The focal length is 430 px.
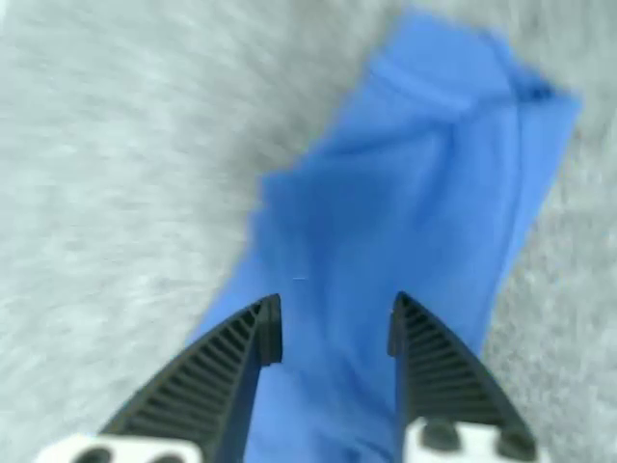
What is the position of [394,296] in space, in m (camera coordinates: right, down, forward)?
(0.038, 0.028, 0.186)

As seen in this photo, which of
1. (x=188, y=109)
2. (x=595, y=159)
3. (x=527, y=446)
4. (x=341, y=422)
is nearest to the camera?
(x=527, y=446)

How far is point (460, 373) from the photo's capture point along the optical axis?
0.094m

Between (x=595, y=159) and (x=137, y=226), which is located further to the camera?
(x=137, y=226)

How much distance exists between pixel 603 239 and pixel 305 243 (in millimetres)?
118

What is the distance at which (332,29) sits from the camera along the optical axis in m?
0.193

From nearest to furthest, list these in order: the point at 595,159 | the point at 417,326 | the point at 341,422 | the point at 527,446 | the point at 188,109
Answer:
the point at 527,446 → the point at 417,326 → the point at 595,159 → the point at 341,422 → the point at 188,109

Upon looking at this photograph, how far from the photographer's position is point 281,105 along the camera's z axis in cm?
20.0

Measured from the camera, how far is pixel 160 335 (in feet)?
0.717

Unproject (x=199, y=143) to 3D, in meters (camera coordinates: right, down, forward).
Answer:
(-0.053, -0.043, 0.212)

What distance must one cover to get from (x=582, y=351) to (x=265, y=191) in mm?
147

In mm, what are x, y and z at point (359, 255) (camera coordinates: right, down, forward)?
(23, 10, 191)

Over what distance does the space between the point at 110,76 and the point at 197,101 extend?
0.171ft

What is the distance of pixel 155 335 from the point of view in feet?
0.719

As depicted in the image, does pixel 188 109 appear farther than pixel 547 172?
Yes

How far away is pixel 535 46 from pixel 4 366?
0.308m

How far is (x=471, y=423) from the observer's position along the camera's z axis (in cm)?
7.9

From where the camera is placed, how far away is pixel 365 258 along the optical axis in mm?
190

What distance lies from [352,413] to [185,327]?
8.9 centimetres

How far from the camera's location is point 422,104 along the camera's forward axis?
18.2 cm

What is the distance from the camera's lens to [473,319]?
179 mm

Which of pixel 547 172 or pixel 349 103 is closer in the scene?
pixel 547 172

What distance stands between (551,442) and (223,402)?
0.151 metres
